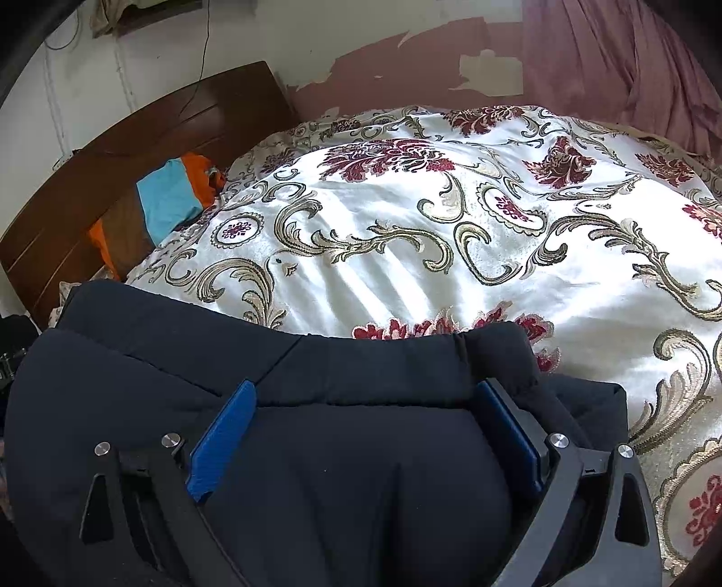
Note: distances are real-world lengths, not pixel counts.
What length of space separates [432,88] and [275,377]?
3.373ft

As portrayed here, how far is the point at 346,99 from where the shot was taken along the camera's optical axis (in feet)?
3.13

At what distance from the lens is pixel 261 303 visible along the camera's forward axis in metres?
0.21

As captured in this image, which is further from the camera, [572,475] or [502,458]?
[502,458]

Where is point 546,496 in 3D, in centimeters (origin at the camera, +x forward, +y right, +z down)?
(4.3, 4.4, 4.6)

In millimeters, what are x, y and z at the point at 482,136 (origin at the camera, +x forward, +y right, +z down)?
(446, 240, -337)

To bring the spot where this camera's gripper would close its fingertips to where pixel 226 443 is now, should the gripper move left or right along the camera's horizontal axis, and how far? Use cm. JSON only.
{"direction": "left", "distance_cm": 4.8}

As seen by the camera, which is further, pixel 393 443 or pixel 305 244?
pixel 305 244

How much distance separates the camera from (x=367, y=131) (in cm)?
64.7

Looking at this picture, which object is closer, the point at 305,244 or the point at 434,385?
the point at 434,385

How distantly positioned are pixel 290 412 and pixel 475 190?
0.26m

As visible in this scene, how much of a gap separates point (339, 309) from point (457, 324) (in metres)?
0.09

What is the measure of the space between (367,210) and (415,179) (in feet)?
0.21

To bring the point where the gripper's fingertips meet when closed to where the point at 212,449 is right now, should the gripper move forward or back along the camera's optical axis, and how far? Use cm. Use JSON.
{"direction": "back", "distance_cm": 6.0}

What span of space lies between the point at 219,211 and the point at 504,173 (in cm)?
37.8

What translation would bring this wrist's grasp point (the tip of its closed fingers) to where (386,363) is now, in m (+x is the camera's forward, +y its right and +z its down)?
(0.009, 0.011, -0.007)

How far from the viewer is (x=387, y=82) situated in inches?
31.52

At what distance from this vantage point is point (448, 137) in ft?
1.64

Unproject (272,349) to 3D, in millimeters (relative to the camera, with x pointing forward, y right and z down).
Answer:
(150, -51, 25)

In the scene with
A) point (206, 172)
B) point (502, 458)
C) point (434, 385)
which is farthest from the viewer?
point (206, 172)

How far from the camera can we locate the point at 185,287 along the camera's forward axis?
0.739 feet

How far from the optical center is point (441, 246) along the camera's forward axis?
0.726ft

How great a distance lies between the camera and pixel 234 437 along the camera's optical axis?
3.40 inches

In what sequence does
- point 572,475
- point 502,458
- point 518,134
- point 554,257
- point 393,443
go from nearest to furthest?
point 572,475
point 502,458
point 393,443
point 554,257
point 518,134

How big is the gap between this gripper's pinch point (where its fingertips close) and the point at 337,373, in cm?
1.6

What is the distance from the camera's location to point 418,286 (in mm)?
207

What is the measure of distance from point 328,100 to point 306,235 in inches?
45.38
